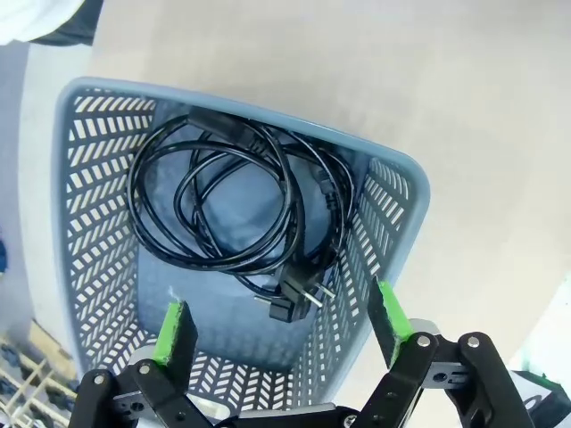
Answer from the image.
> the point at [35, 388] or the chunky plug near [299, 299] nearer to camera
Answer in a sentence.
The chunky plug near [299, 299] is closest.
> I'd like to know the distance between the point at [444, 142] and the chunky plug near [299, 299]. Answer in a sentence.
I get 187 mm.
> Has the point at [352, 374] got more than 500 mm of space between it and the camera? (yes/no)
No
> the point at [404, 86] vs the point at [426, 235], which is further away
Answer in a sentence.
My answer is the point at [426, 235].
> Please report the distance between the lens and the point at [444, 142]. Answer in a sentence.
The depth is 260 mm.
